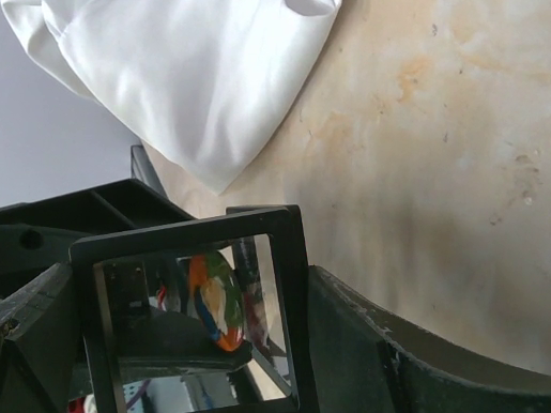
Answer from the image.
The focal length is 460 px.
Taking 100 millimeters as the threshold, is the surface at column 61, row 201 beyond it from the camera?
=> Yes.
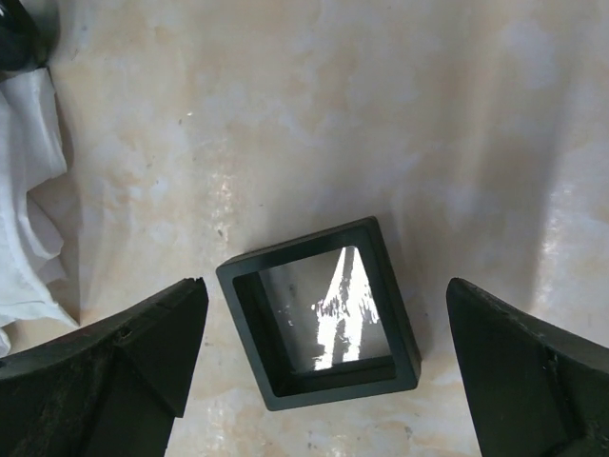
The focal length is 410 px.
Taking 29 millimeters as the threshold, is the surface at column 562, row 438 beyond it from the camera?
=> Yes.
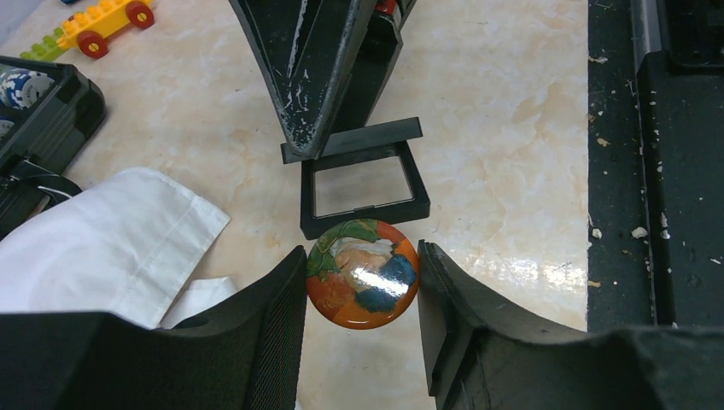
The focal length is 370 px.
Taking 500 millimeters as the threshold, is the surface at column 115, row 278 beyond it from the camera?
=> No.
